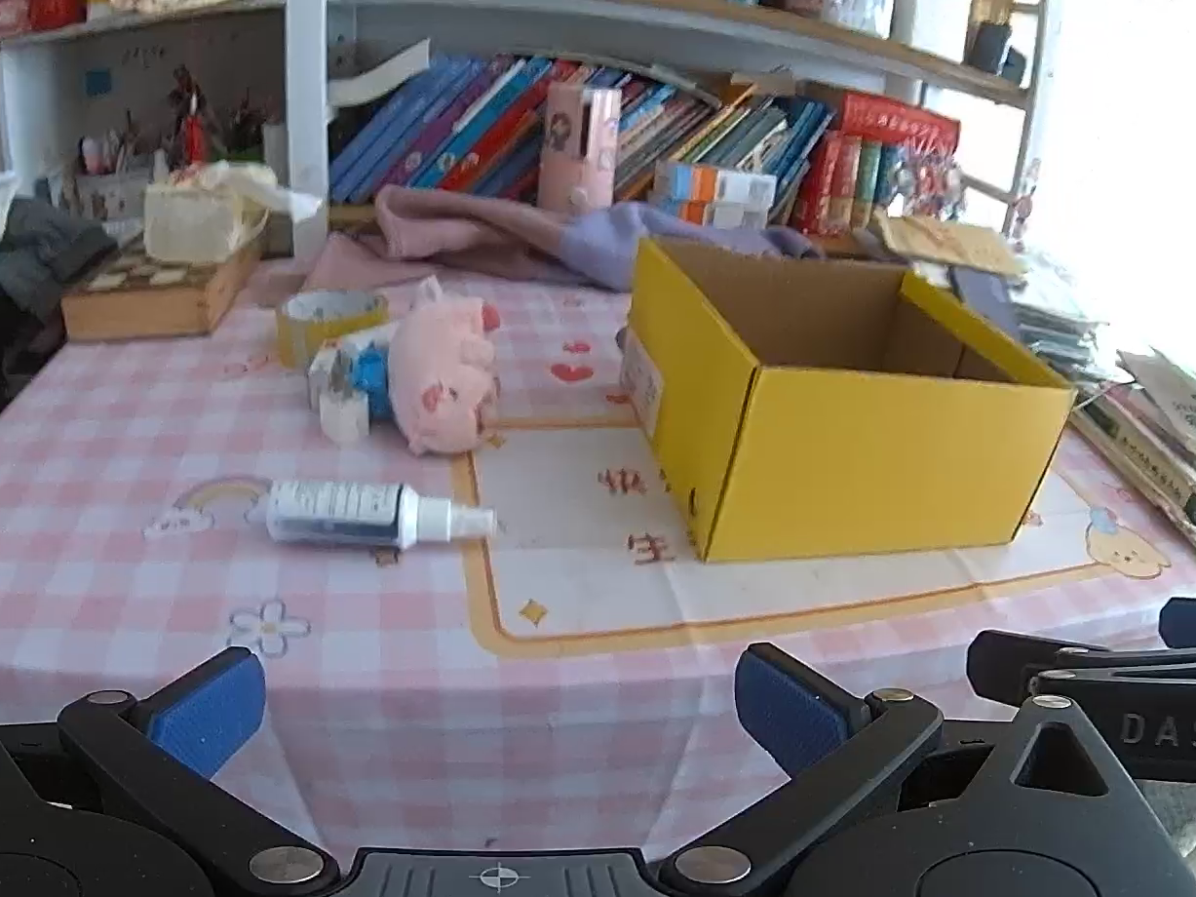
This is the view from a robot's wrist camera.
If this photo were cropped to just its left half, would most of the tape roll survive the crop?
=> yes
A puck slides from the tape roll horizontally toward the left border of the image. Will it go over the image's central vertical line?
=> no
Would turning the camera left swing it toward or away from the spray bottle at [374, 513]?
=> toward
